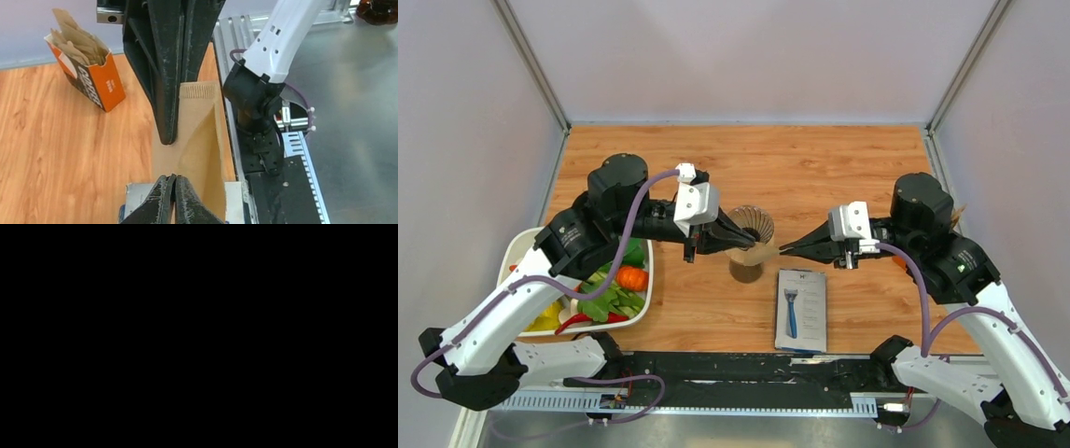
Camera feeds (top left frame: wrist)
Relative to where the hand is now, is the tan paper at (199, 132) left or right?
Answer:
From what I can see, right.
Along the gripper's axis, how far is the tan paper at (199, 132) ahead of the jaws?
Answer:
1.4 inches forward.
